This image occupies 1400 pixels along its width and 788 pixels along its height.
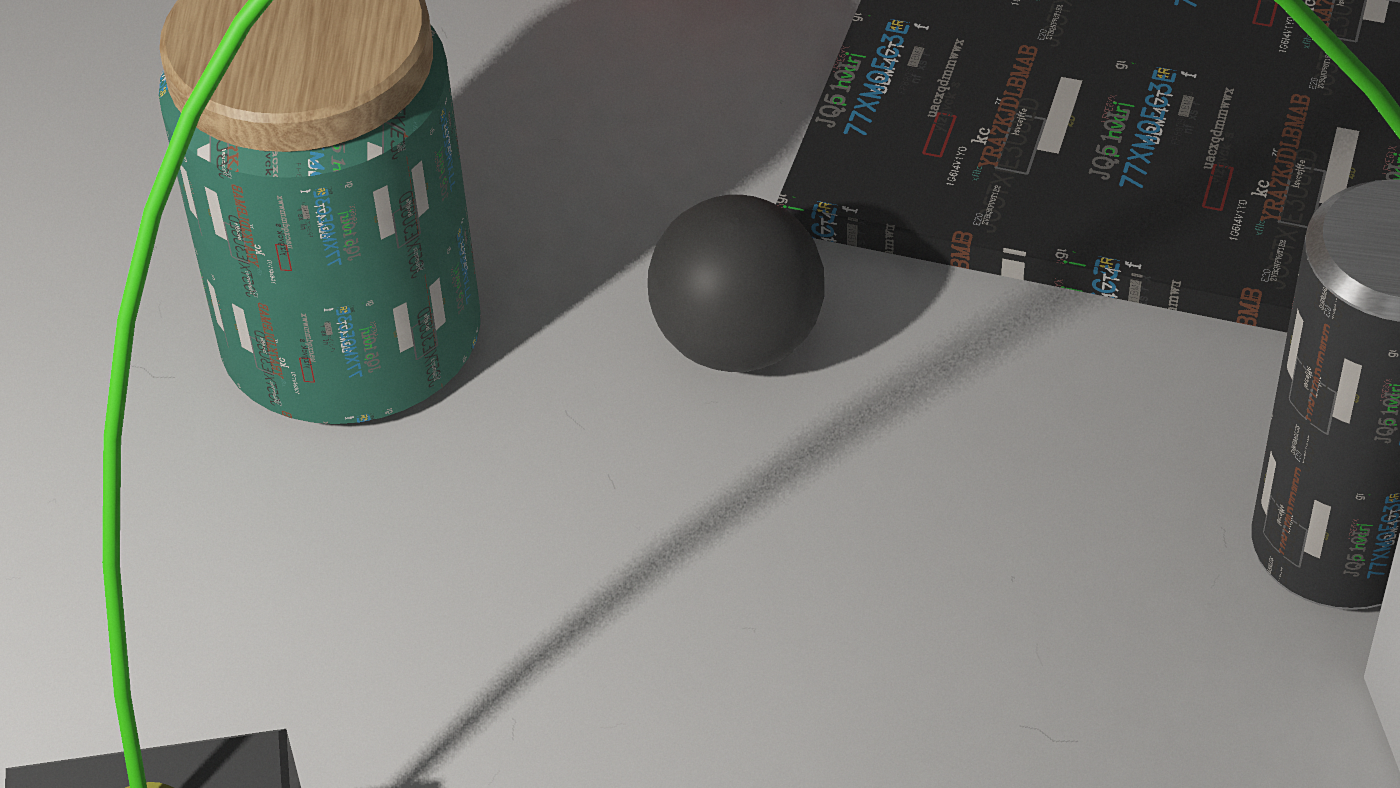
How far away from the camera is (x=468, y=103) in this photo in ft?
3.238

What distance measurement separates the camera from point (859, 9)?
3.264 ft

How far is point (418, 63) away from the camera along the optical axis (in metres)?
0.805

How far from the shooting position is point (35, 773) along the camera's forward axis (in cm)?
74.0

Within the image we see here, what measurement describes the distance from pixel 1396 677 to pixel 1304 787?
4.1 cm

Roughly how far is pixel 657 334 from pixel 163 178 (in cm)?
28.0

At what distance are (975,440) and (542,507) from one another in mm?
138

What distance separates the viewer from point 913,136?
95.0cm

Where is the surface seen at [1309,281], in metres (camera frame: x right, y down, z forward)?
(0.164, -0.030, 0.746)

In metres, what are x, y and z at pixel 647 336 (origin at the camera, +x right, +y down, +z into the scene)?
(-0.017, -0.019, 0.909)

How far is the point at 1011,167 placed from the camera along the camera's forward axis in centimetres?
93.9

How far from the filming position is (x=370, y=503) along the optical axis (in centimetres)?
86.6

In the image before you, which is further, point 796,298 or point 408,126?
point 796,298

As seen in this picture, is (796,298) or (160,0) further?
(160,0)

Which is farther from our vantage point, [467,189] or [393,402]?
[467,189]

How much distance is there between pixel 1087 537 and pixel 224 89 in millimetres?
292

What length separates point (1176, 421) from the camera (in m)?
0.877

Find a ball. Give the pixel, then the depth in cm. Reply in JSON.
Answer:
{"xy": [736, 283], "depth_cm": 85.6}
